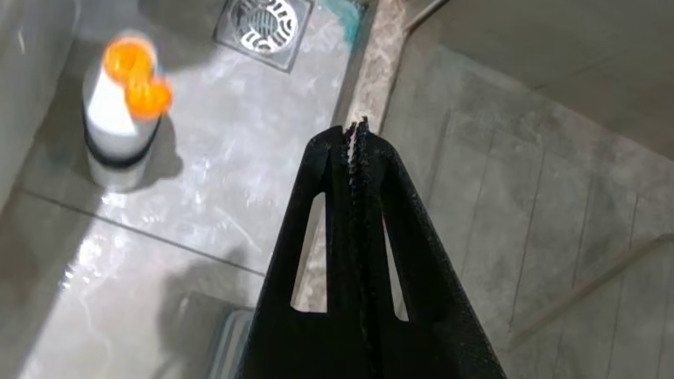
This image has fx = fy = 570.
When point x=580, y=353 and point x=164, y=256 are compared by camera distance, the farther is point x=580, y=353.
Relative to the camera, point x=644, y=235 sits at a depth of 0.828 metres.
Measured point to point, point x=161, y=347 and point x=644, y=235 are 0.668 metres apart.
